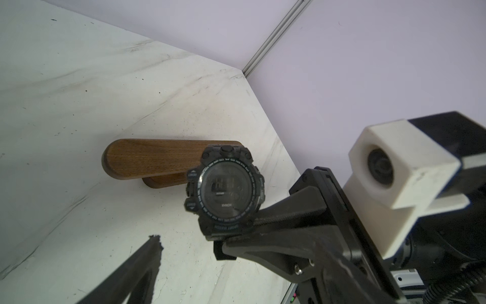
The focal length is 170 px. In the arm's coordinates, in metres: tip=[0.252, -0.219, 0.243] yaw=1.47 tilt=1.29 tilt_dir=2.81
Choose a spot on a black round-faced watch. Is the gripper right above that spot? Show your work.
Black round-faced watch: pixel (225, 189)
Going straight down, the gripper lands at: (130, 287)
Gap right in the picture: about -0.007 m (measured parallel to the ground, though from here the point appears right of the landing spot)
Gap up in the picture: about 0.033 m
Picture right, in the arm's axes = (cos(yaw), sin(yaw)) = (cos(1.47), sin(1.47)) = (0.101, 0.995)
Picture up, in the arm's axes = (-sin(yaw), cos(yaw)) = (-0.995, 0.101)
Move = gap right * picture right + gap up * picture up = -0.007 * (0.101, 0.995) + 0.033 * (-0.995, 0.101) = (-0.034, -0.004) m
New position = tip + move = (0.252, -0.219) + (-0.034, -0.004) = (0.218, -0.223) m
Length of the move = sqrt((-0.034)^2 + (-0.004)^2) = 0.034 m
Lined up (within 0.02 m)? 0.034 >= 0.02, so no
